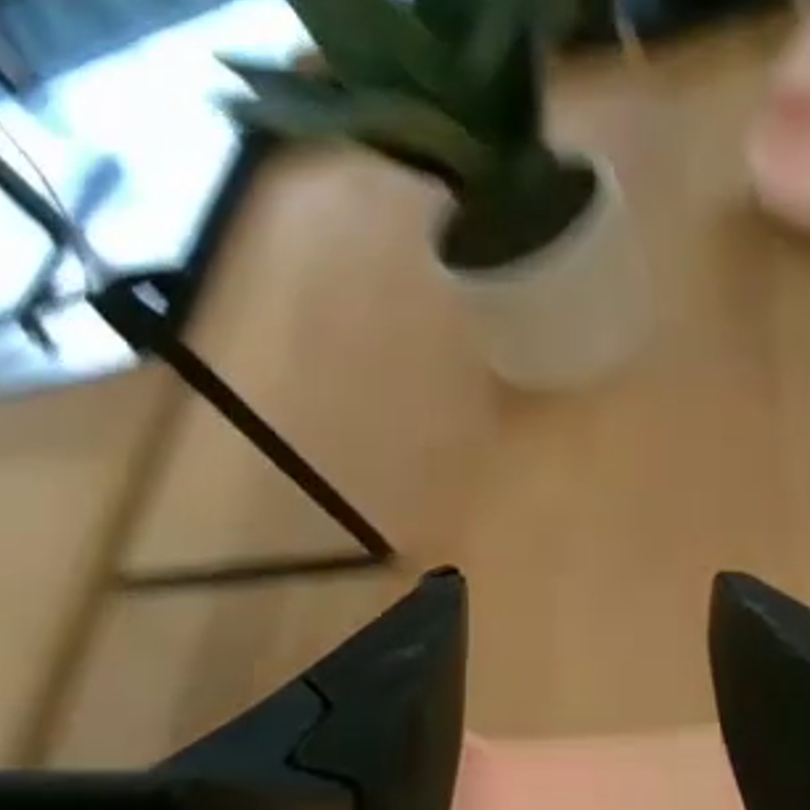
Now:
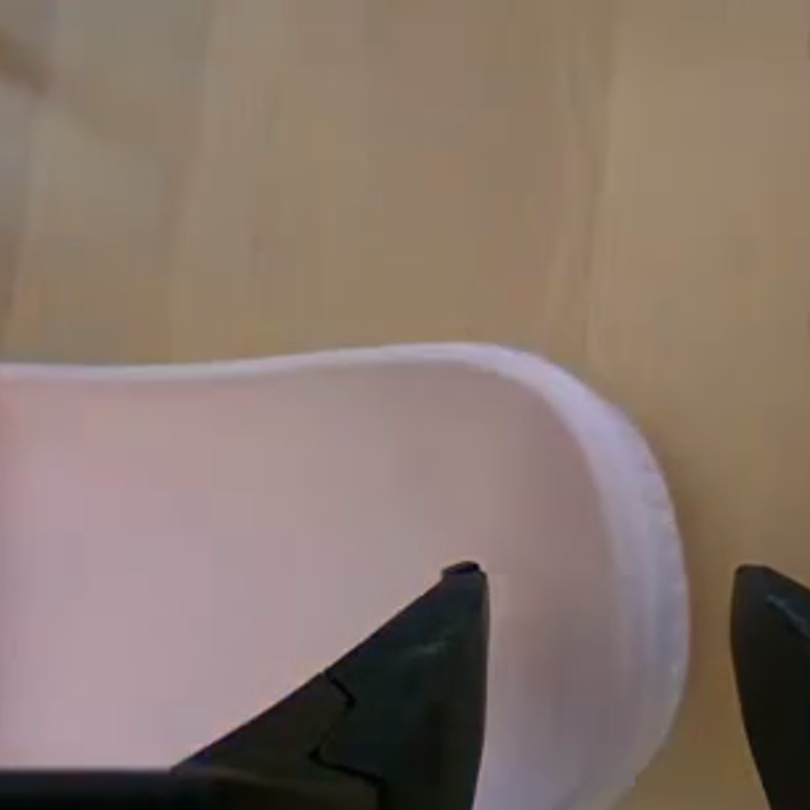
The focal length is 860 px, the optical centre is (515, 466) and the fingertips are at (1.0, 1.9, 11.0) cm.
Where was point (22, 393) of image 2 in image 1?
[504, 759]
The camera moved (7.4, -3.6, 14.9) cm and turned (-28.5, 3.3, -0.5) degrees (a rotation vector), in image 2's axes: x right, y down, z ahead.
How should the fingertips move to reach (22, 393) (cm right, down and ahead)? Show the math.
In image 1: (504, 759)
Lens distortion: small
With the camera's turn undone = (504, 759) rotated by (28.5, -3.3, 0.5) degrees = (454, 319)
Disparity in x = 454 - 22 = 432 px
Pixels from centre = 454 - 515 = -61 px
Depth = (focal length * move right - pixels from centre * move ahead) / disparity = (860 * 7.4 - (-61) * 14.9) / 432 = (6364 - (-908.9)) / 432 = 7272.9 / 432 = 16.8 cm
Right of the camera = (x - centre x) * depth / focal length = (22 - 515) * 16.8 / 860 = -9.6 cm
Down from the camera = (y - centre y) * depth / focal length = (393 - 466) * 16.8 / 860 = -1.4 cm
From the fingertips = (right, down, depth) - fingertips = (-9.6, -1.4, 16.8) - (1.0, 1.9, 11.0) = (-10.6, -3.3, 5.8) cm
Between the fingers? no
